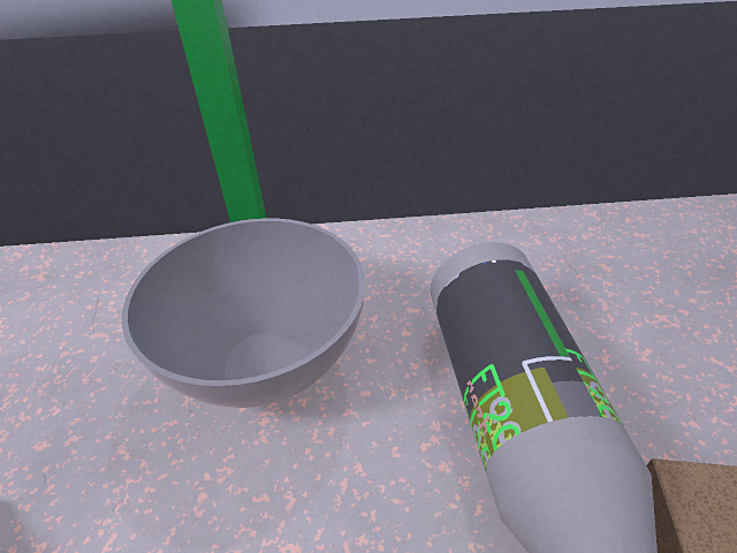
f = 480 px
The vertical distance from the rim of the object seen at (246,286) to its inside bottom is 5.8 cm.
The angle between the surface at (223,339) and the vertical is 43°.
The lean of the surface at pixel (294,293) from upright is 36°.
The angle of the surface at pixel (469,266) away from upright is 63°.
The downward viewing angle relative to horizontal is 42°.
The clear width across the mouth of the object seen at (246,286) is 11.1 cm.
